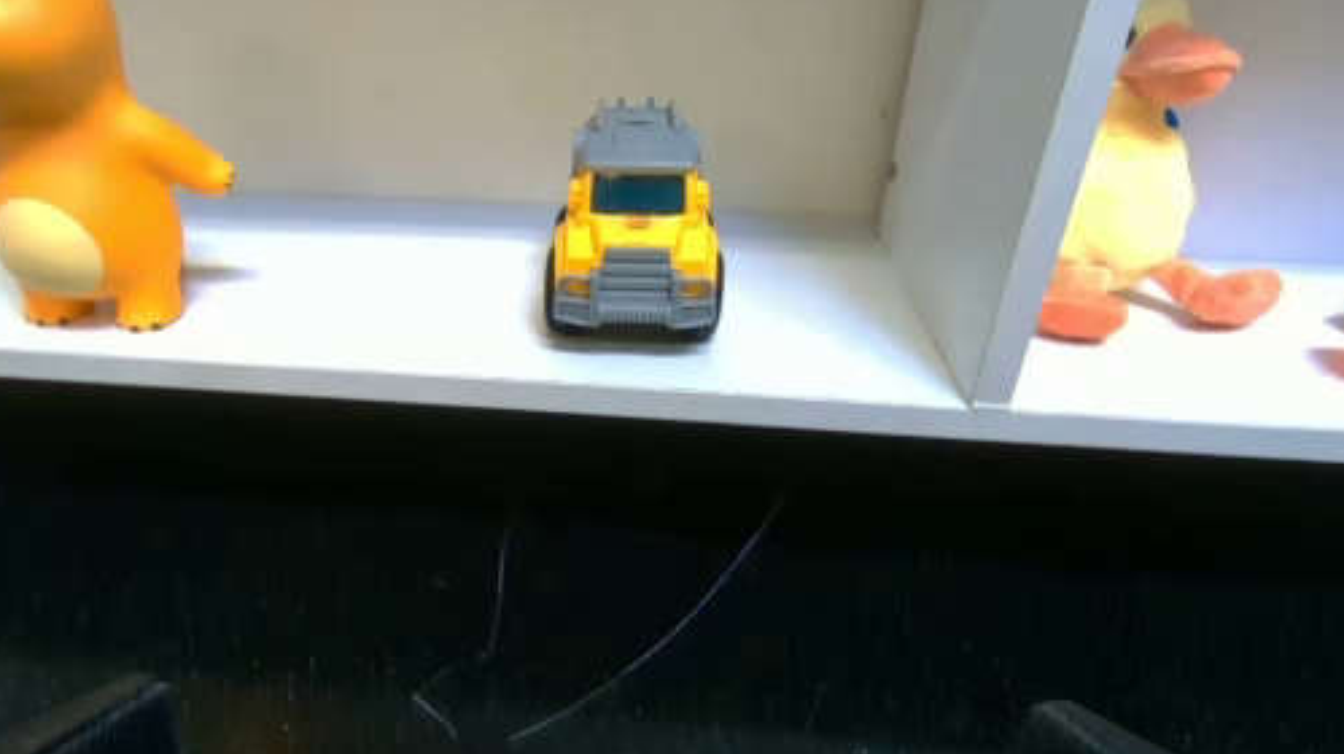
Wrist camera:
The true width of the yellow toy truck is 0.052 m.
